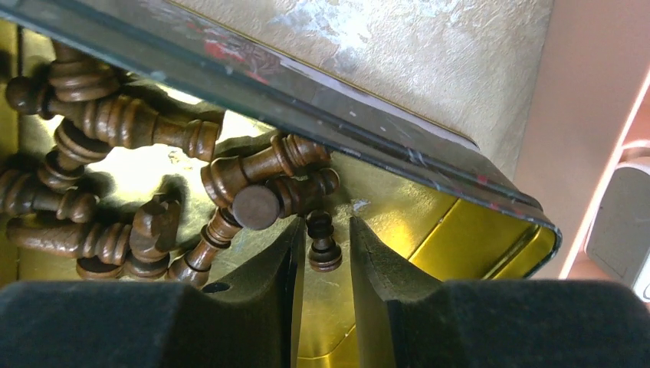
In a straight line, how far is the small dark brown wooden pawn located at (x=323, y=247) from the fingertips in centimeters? around 1.1 cm
